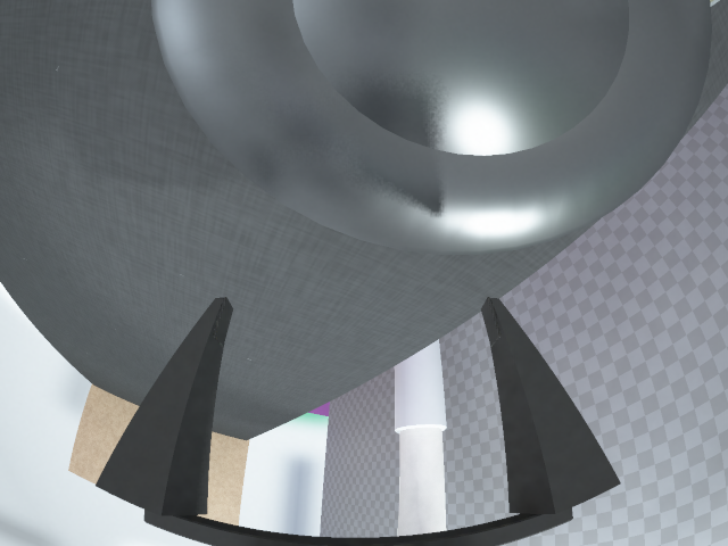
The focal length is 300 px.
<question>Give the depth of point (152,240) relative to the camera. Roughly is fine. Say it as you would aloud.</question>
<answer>sixteen centimetres</answer>
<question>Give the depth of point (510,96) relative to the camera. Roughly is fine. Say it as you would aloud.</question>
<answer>nine centimetres</answer>
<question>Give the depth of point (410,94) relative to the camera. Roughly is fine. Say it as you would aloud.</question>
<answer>nine centimetres</answer>
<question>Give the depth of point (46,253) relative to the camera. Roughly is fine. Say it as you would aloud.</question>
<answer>seventeen centimetres</answer>
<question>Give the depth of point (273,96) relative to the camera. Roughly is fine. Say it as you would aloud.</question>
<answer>nine centimetres</answer>
